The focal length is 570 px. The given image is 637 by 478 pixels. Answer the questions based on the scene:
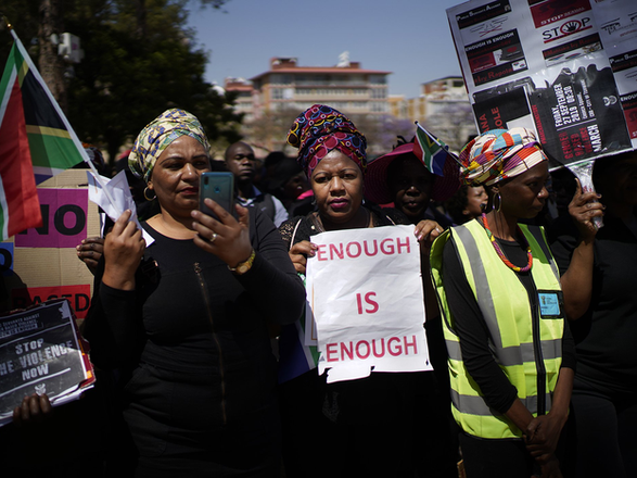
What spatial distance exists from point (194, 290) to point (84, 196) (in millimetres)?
1125

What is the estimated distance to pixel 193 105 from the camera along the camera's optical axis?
1560 centimetres

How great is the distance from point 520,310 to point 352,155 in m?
1.06

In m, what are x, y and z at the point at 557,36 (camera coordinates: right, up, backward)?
(1.21, 1.03, -2.92)

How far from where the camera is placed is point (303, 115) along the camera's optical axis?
297 centimetres

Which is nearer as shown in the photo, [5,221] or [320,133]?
[5,221]

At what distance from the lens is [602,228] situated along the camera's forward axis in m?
3.04

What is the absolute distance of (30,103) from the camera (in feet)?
7.62

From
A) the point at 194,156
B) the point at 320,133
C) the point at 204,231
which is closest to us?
the point at 204,231

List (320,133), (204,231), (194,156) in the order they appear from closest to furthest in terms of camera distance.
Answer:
(204,231)
(194,156)
(320,133)

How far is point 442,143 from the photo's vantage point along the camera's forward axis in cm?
295

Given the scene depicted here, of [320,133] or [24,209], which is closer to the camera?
[24,209]

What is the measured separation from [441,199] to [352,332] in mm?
1531

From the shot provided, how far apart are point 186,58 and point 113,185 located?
14.2 meters

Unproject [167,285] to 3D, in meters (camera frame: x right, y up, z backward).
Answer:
(-0.60, -0.18, -2.25)

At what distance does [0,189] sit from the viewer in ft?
7.25

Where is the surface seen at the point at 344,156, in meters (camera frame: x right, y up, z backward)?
(0.13, 0.40, -2.79)

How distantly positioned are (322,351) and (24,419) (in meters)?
1.27

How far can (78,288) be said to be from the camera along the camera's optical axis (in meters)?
2.91

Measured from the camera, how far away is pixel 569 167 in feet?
9.54

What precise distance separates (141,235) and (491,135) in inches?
63.6

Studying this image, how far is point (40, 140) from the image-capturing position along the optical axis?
2325 mm

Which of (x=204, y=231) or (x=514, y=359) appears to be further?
(x=514, y=359)
